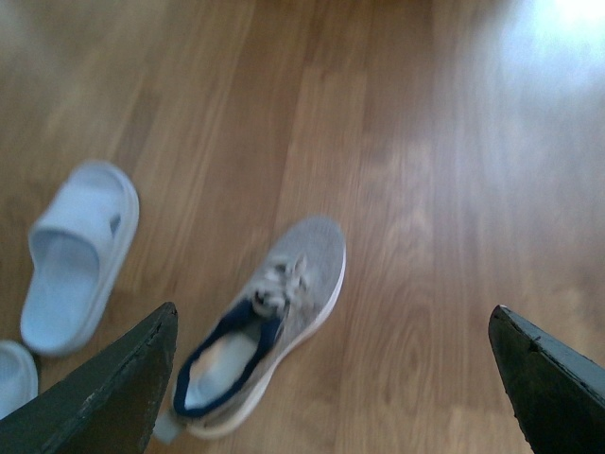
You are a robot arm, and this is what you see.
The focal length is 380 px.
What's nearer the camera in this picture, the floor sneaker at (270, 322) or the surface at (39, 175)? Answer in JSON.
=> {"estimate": "floor sneaker at (270, 322)"}
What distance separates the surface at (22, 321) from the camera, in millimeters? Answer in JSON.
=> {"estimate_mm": 423}
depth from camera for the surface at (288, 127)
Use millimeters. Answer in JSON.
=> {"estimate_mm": 558}
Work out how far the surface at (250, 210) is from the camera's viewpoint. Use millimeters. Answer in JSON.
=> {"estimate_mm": 500}
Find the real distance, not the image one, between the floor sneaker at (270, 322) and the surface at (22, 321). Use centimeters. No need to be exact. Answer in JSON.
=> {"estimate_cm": 30}
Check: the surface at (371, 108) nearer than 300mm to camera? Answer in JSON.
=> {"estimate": false}
